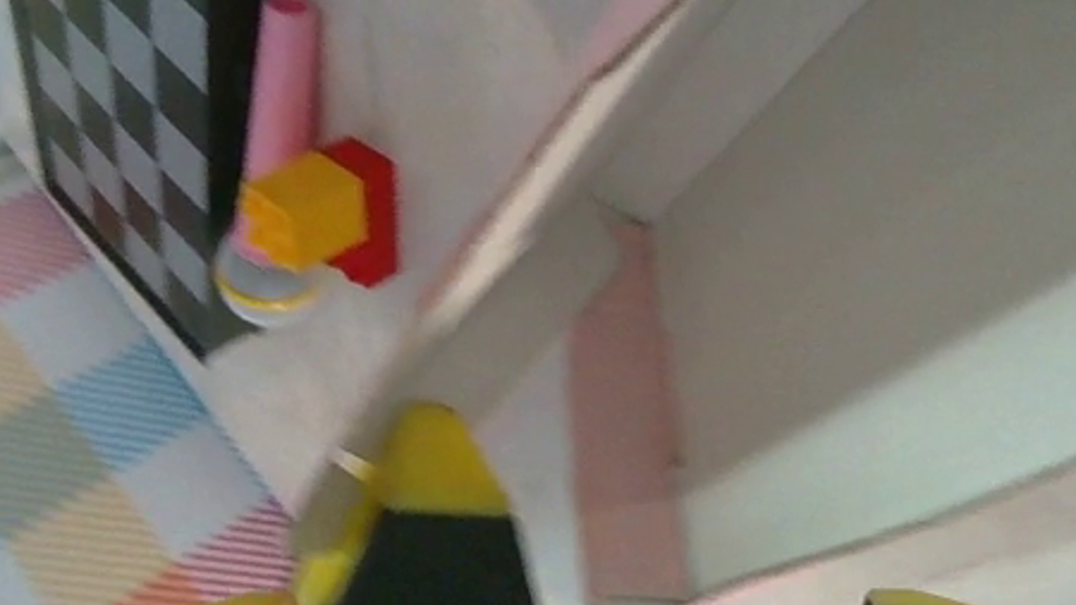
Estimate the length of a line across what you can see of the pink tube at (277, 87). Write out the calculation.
Real size ≈ 2.5 cm
Endpoints: (254, 85), (314, 91)
Size in the image = √((314 - 254)² + (91 - 85)²) = 60 px
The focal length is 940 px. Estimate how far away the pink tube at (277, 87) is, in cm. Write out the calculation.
Depth = focal length · real size / size in the image = 940 · 2.5 / 60 = 39.2 cm
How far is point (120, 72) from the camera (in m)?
0.463
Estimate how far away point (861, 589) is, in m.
0.345
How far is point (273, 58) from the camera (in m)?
0.399
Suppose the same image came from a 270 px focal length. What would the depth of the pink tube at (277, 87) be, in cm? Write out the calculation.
Depth = focal length · real size / size in the image = 270 · 2.5 / 60 = 11.2 cm
